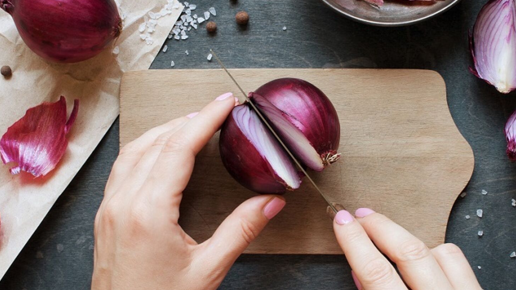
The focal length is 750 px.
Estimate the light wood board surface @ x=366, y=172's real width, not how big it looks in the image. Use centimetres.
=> roughly 12.0 centimetres
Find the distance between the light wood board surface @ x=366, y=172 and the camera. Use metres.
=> It's about 0.487 metres away.
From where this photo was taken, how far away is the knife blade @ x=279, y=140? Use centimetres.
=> Its depth is about 44.4 centimetres.
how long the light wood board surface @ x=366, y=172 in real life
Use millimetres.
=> It's 231 millimetres long.
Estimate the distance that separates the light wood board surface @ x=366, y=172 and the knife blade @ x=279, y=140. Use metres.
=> About 0.074 metres, straight-line.
